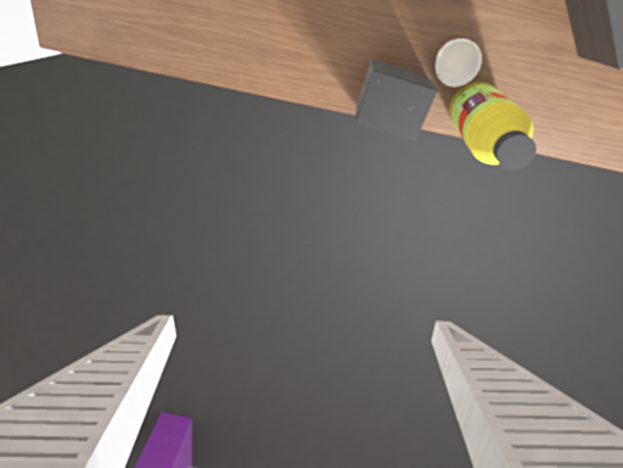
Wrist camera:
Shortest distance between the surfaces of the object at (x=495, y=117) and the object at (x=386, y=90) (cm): 3.6
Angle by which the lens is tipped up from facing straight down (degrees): 33
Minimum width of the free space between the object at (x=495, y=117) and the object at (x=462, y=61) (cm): 0.8
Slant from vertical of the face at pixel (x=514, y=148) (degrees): 90
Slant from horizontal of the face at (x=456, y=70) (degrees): 0
